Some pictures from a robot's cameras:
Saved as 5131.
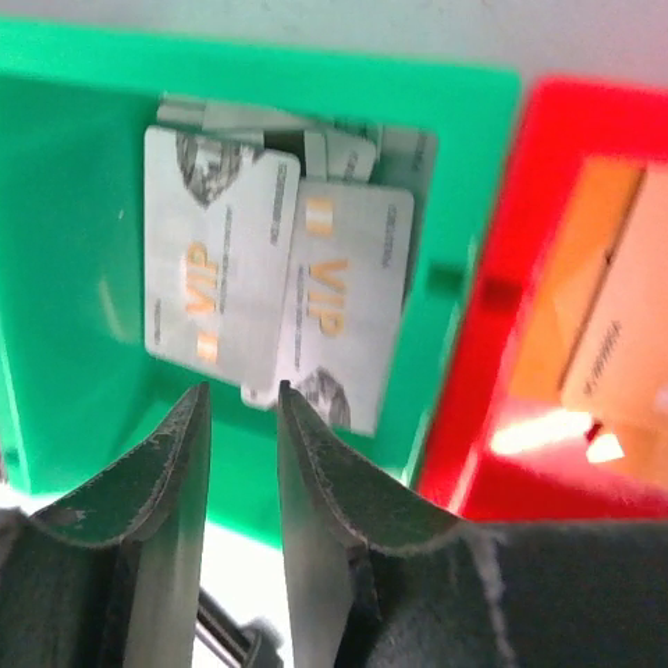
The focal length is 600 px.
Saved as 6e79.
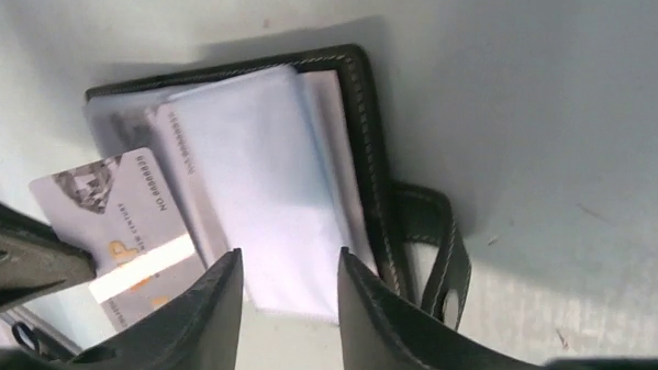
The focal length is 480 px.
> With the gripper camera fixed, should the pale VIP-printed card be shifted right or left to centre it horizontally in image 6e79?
right
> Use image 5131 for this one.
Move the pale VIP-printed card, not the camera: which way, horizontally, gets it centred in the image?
right
